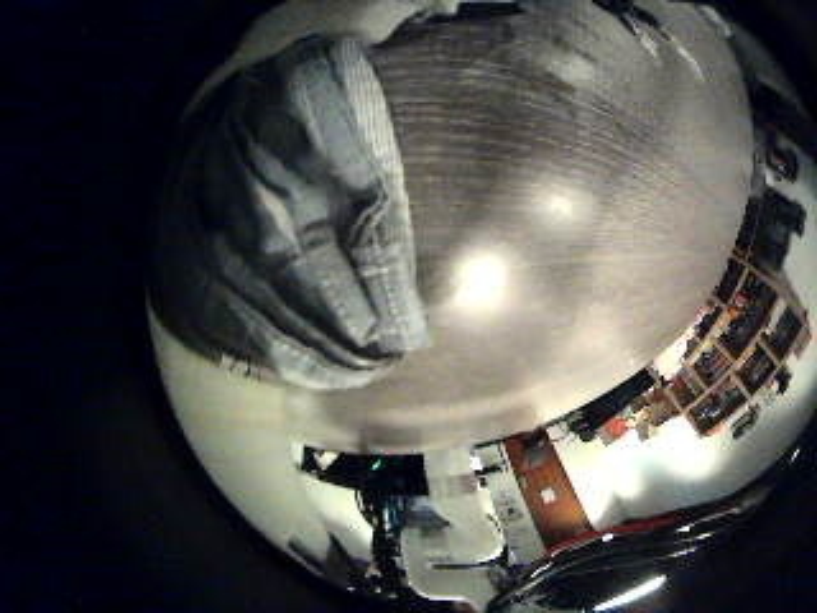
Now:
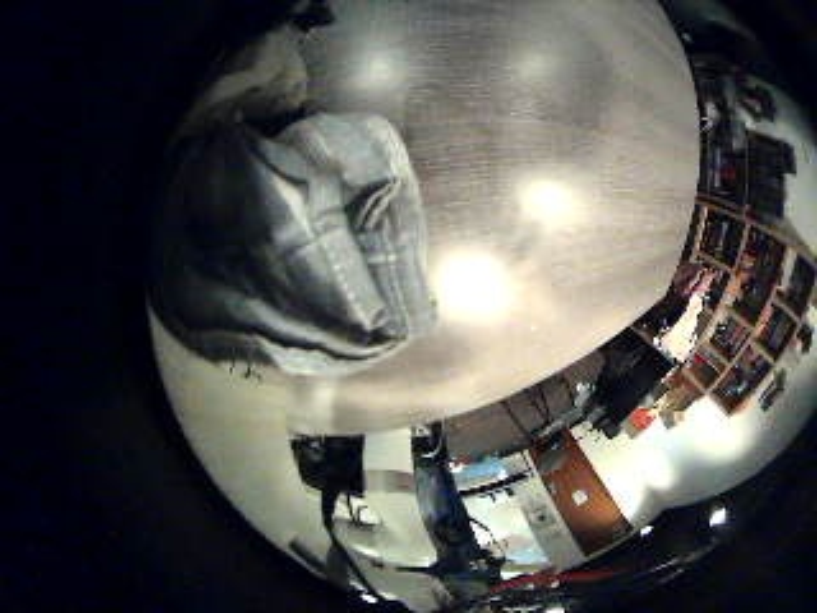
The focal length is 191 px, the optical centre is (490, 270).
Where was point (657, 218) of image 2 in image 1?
[705, 291]
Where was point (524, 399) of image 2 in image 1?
hidden
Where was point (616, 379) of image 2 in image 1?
hidden
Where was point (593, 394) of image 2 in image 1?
hidden
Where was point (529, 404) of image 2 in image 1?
hidden
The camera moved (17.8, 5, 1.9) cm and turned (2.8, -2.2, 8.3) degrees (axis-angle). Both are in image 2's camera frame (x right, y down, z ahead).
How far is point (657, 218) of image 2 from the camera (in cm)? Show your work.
Same point in image 1: (705, 291)
Lens distortion: too large to triangulate
Depth by eye ≈ 16.9 cm
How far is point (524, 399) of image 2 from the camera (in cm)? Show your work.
Same point in image 1: hidden, so can't triangulate
Depth by eye ≈ 179.8 cm
